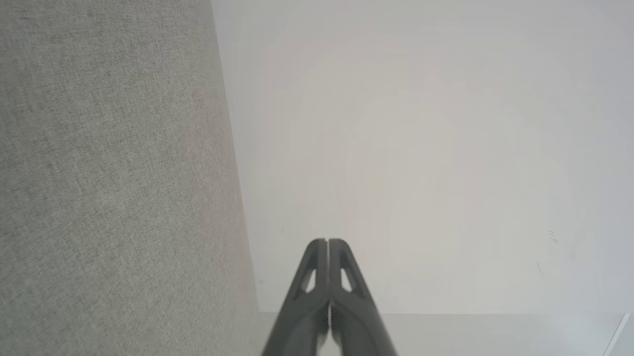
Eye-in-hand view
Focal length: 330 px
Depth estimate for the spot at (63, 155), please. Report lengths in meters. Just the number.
0.167
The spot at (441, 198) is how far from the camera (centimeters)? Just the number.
61.4
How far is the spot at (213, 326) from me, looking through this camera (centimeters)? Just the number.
33.3
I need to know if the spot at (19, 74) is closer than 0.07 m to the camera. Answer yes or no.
No.
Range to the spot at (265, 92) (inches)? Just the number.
23.6
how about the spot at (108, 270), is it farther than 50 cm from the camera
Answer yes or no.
No.
